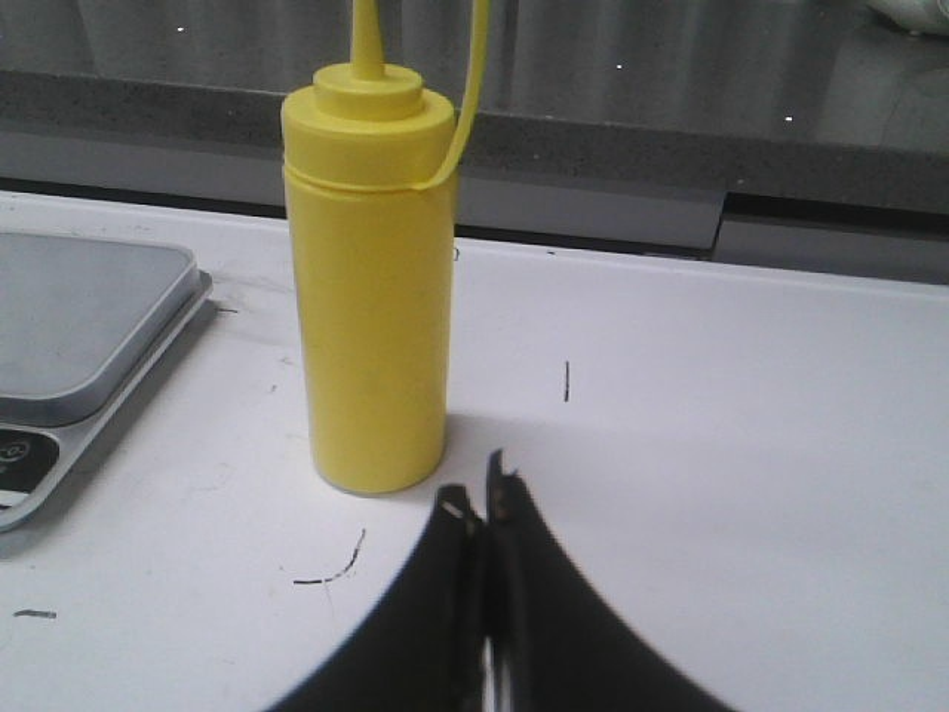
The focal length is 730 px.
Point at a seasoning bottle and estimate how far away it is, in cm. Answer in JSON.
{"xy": [372, 281], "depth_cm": 26.1}
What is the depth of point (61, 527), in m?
0.297
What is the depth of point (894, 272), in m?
0.525
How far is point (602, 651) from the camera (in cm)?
6.9
